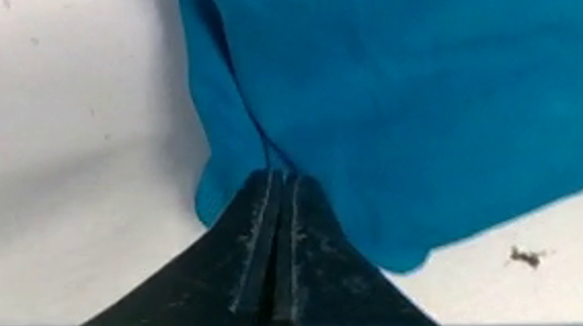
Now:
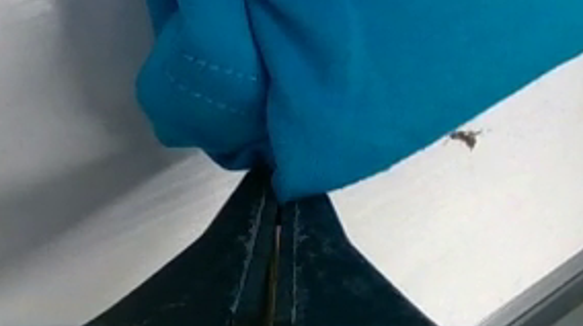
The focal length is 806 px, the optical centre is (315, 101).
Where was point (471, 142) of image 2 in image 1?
[533, 262]
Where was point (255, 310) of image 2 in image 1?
on the gripper
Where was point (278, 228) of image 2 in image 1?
on the gripper
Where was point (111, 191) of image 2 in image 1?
hidden
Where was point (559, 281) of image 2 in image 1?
out of view
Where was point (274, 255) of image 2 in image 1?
on the gripper
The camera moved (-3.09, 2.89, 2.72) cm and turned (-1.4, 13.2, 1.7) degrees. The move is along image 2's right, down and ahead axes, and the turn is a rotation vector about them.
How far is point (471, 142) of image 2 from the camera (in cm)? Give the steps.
Match in image 1: (533, 262)
Lens distortion: small
Corrected for the turn = (533, 262) rotated by (1.4, -13.2, -1.7) degrees = (346, 233)
Disparity in x = 346 - 471 = -125 px
Pixels from centre = 346 - 315 = 31 px
Depth = (focal length * move right - pixels from centre * move ahead) / disparity = (806 * (-3.09) - 31 * 2.72) / (-125) = (-2490.54 - 84.32) / (-125) = -2574.86 / (-125) = 20.6 cm
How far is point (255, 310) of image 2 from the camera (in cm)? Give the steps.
Match in image 1: it moves with the camera, so can't triangulate
Depth ~ 8.6 cm
